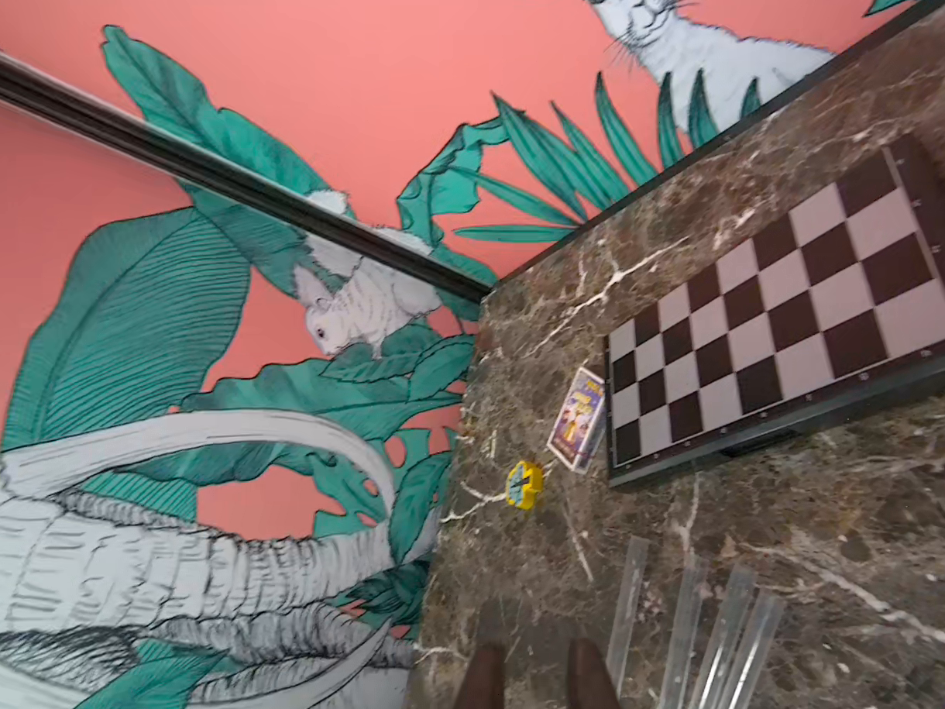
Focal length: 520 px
forward gap from the gripper tips along the gripper's axis to the chessboard located at <835, 318> (millimeters): 237
axial distance tip to the test tube located at <690, 590> (millimeters): 207
the test tube located at <690, 590> sideways distance from gripper (millimeters; positive means right): +114
left or right from the fingertips to the chessboard located at <835, 318>: right
